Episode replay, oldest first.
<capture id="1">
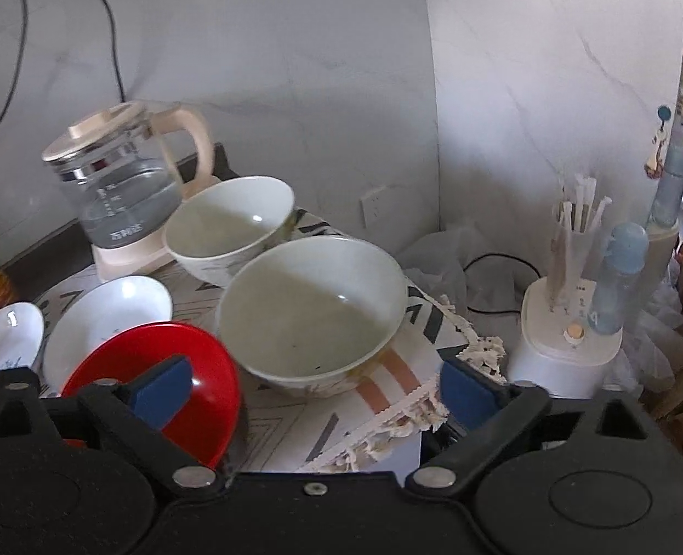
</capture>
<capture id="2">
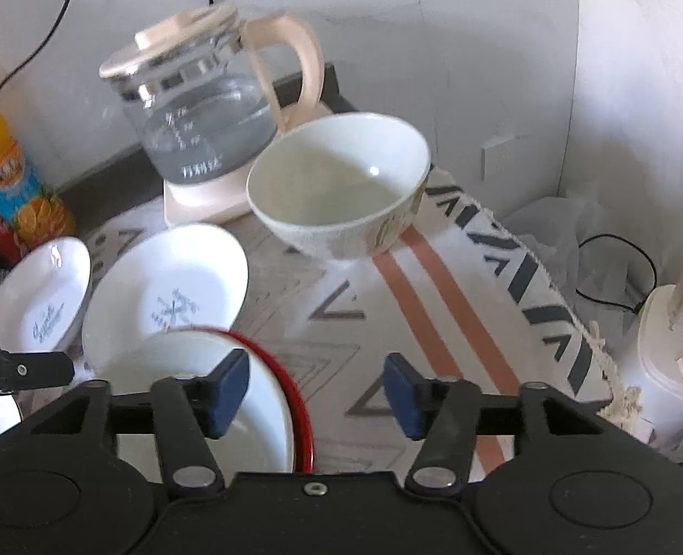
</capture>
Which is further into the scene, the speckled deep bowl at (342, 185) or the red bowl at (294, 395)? The speckled deep bowl.
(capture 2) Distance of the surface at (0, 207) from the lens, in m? 0.392m.
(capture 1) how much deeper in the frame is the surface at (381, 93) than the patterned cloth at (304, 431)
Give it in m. 0.520m.
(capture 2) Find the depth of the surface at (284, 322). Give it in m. 0.329m.
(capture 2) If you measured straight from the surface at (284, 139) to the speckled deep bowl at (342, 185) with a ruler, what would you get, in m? 0.075m.
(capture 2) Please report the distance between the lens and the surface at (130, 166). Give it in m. 0.511m.
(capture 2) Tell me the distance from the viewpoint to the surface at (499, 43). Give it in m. 0.613m.
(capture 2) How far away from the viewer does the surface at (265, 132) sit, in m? 0.391m.
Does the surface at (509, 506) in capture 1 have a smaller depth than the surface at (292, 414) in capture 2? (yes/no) Yes.
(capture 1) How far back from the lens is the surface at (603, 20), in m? 0.493m.
